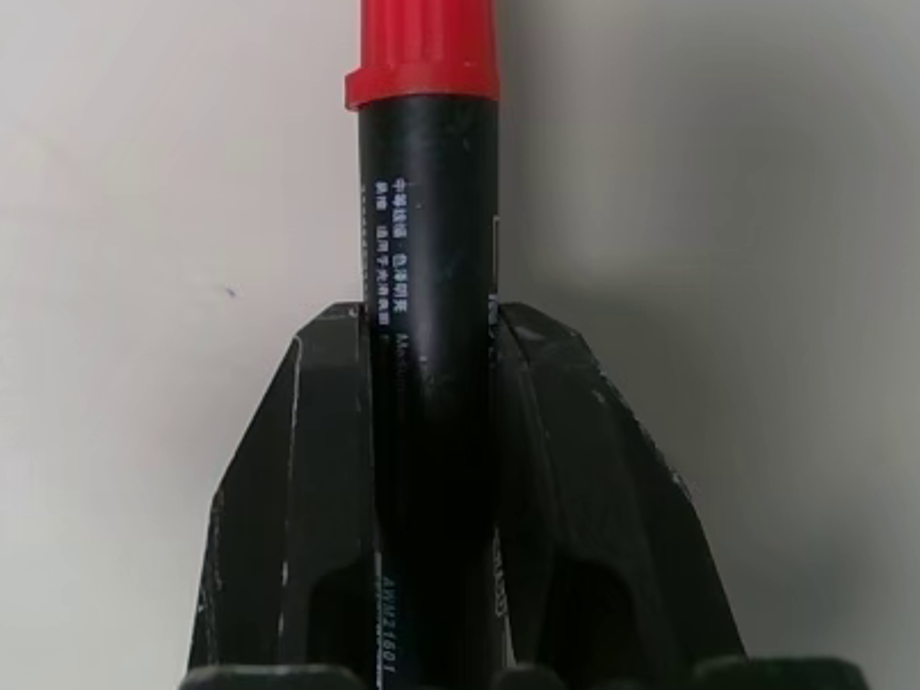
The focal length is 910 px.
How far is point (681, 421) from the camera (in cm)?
14.7
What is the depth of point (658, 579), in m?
0.075
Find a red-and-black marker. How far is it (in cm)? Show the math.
Pixel: (425, 83)
Edge pixels: (364, 276), (494, 276)
Size in pixels = 494 - 364 = 130 px
True size ≈ 1.6 cm
Depth = focal length × true size / size in pixels = 910 × 1.6 / 130 = 11.2 cm
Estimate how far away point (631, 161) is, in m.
0.146
